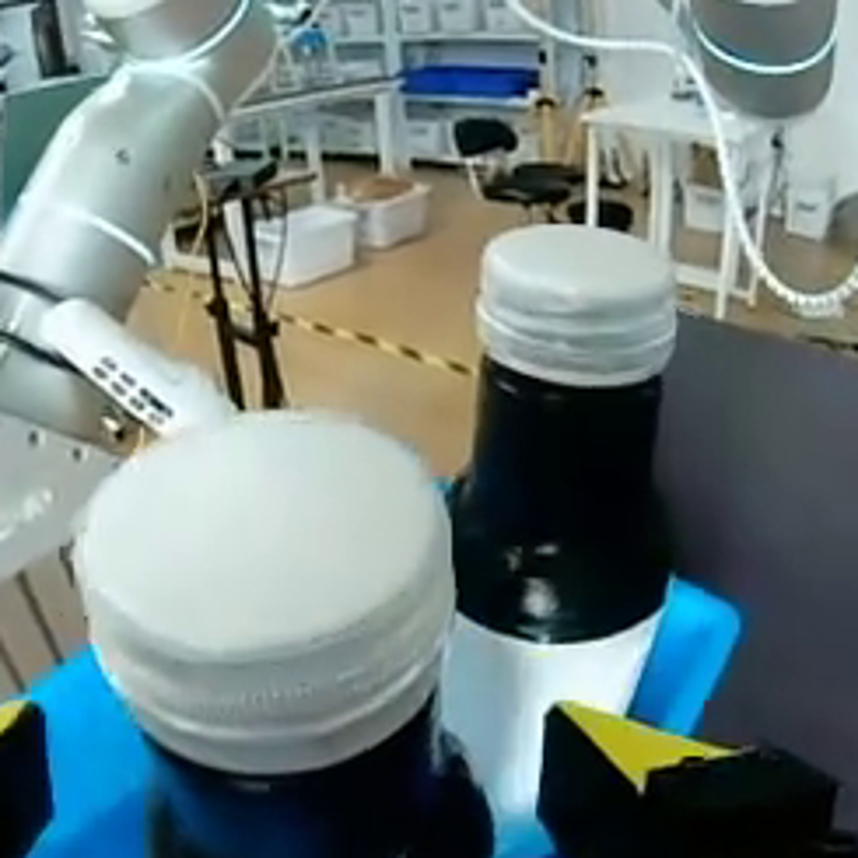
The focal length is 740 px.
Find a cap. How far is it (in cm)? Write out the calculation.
Position in the image: (264, 562)
Edge pixels: (91, 637), (449, 552)
Size in the image = √((449 − 91)² + (637 − 552)²) = 368 px
True size ≈ 4.2 cm
Depth = focal length × true size / size in the image = 740 × 4.2 / 368 = 8.4 cm
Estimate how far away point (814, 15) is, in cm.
29.4
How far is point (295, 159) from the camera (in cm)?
480.4
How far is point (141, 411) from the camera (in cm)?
50.4
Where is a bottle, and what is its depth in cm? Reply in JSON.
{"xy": [558, 513], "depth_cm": 14.4}
